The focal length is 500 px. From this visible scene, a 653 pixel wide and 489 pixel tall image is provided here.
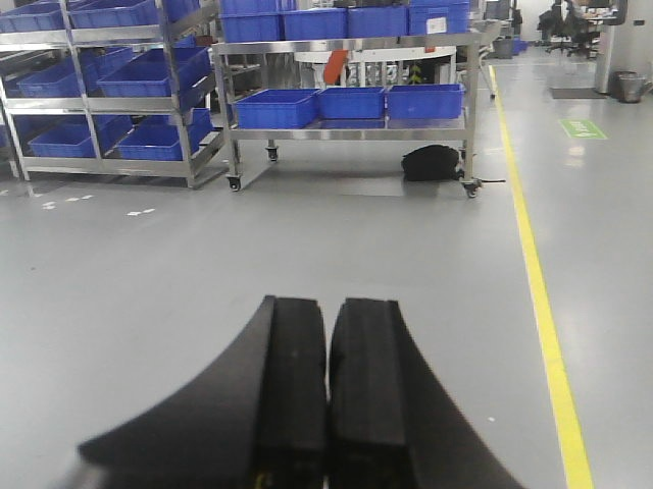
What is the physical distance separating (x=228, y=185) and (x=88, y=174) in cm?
106.1

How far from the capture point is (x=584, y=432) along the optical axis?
125.5 centimetres

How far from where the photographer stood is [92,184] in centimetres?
332.0

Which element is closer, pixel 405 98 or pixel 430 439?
pixel 430 439

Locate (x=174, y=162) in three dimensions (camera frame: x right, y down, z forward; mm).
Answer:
(-856, -364, 3116)

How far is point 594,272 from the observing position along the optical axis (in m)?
1.982

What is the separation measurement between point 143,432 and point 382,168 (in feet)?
10.989

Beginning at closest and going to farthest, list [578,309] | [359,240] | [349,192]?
[578,309]
[359,240]
[349,192]

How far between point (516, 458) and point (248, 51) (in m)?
2.337

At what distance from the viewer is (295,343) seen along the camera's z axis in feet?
0.313

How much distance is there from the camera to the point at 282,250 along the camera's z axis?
89.56 inches

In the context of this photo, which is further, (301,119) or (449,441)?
(301,119)

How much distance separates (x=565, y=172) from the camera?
307.1cm

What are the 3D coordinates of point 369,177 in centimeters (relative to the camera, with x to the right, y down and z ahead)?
(35.6, -27.7, 318.8)

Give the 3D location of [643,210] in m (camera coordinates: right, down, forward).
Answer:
(1.624, -0.054, 2.499)

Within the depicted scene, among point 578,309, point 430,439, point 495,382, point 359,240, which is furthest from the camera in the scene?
point 359,240

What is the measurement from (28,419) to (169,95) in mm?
2072

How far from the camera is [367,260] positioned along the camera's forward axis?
2.153 meters

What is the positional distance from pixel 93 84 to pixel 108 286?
1764 millimetres

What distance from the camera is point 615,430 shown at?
4.117 feet

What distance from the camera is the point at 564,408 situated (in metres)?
1.335

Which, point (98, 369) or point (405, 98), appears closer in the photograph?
point (98, 369)

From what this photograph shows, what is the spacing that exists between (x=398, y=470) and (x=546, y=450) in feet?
4.464
